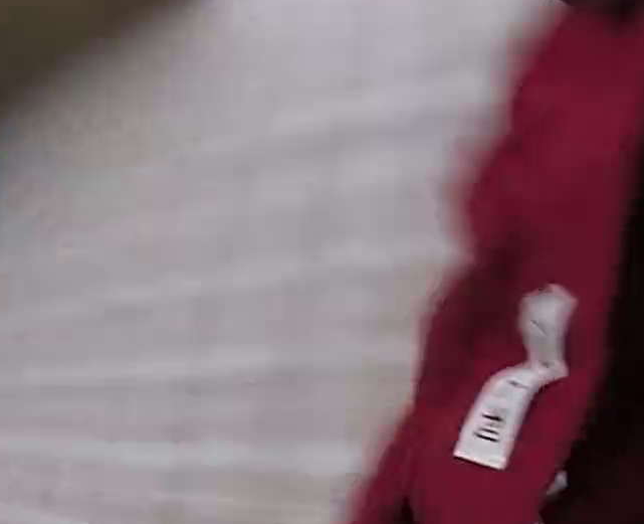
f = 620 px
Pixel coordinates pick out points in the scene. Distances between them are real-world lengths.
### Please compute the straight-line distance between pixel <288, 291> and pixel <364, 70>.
5.2 in

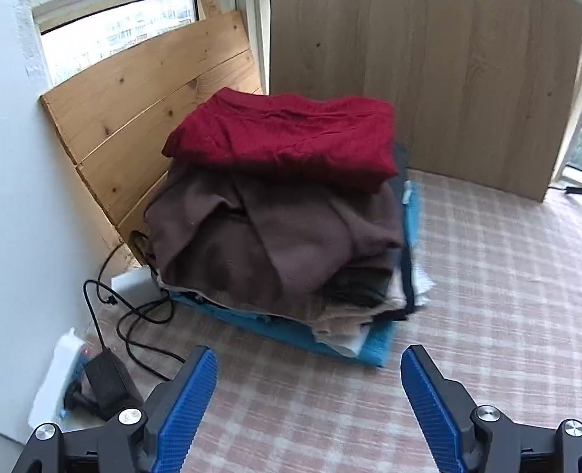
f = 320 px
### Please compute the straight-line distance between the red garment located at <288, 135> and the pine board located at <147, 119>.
8.5 in

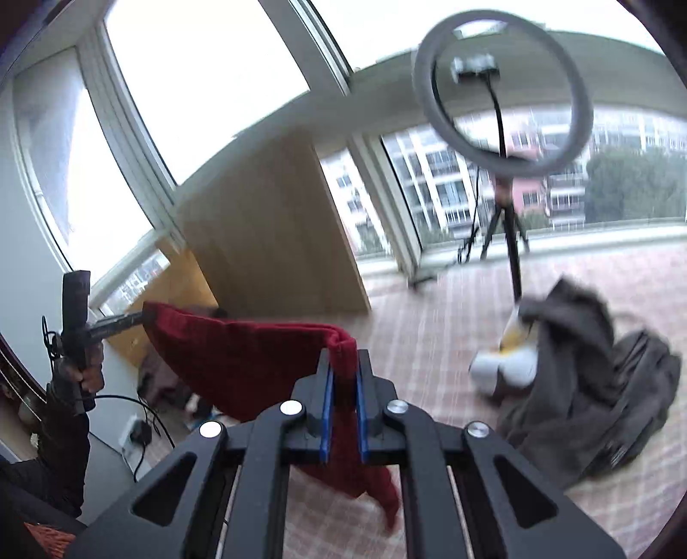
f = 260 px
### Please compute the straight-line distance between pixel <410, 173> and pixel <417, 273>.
9.7 in

